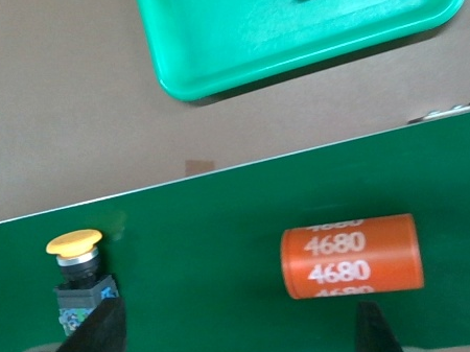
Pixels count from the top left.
Give me the direct distance from the yellow-capped button at (70, 245) to the green tray at (228, 27).
Answer:
8.7 inches
To grasp the orange cylinder at (365, 256), what opening width is needed?
Answer:
1.6 inches
Before I go further, how long is the orange cylinder at (365, 256)?
Answer:
3.0 inches
